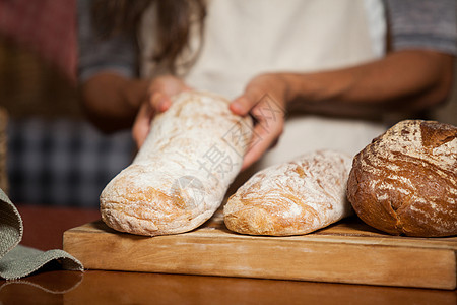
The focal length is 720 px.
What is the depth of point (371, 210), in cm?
84.8
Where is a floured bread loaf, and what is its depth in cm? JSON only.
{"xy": [179, 169], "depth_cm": 89.2}
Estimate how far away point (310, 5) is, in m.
1.256
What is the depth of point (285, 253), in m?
0.810
